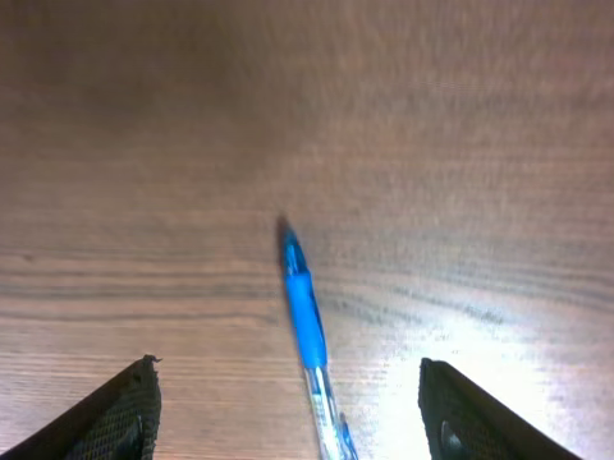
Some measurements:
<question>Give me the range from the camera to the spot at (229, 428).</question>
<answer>Around 18.7cm.</answer>
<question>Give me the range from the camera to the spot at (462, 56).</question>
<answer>Around 15.8cm.</answer>
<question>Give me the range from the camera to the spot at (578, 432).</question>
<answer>Around 18.8cm.</answer>
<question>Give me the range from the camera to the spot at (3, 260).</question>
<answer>Around 17.2cm.</answer>
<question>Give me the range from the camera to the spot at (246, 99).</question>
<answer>Around 16.0cm.</answer>
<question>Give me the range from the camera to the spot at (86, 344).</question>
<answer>Around 17.9cm.</answer>
